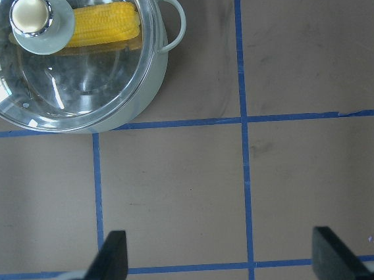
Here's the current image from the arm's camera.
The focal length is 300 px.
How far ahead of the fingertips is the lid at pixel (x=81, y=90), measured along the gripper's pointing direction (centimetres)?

29.8 centimetres

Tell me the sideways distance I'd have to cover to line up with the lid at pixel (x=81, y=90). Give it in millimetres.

left: 179 millimetres

